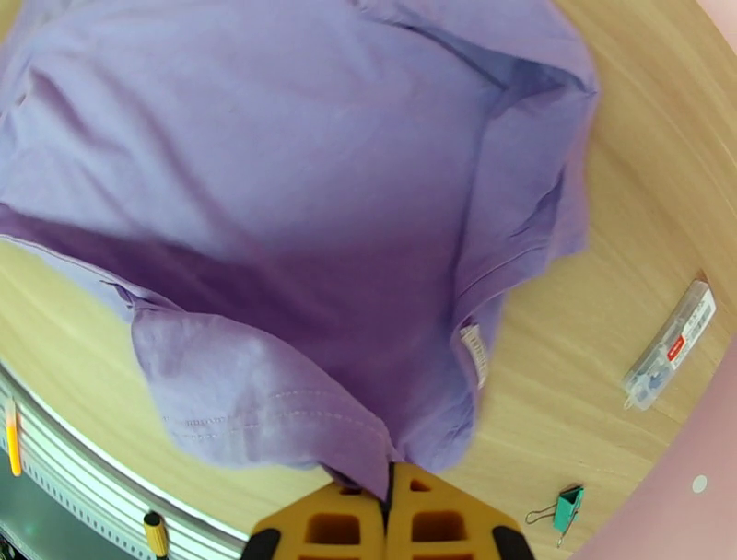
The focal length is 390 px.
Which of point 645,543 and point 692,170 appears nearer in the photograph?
point 692,170

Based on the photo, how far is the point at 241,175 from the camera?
215mm

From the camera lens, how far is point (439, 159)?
222 millimetres

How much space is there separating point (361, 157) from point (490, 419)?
0.667 feet

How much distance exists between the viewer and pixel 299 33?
19.5 cm

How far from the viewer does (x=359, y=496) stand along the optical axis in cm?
7.4

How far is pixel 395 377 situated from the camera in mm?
250

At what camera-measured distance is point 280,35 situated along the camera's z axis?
194 millimetres

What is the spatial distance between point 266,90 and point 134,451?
0.301 meters

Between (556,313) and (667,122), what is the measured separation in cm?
19.2

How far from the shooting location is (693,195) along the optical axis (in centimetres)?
24.0

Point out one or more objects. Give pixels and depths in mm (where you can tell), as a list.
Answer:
- clear plastic case (668, 345)
- table (571, 368): 266 mm
- shirt (322, 184): 221 mm
- teal binder clip (564, 507): 293 mm

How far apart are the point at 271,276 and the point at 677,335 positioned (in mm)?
322

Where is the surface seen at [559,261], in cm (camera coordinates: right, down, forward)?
(12.1, -2.0, 24.4)

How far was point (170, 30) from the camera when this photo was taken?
184mm

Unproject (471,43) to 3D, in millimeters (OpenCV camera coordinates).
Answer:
(56, -154, 199)

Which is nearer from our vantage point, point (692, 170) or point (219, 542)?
point (692, 170)

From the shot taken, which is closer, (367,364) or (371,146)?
(371,146)
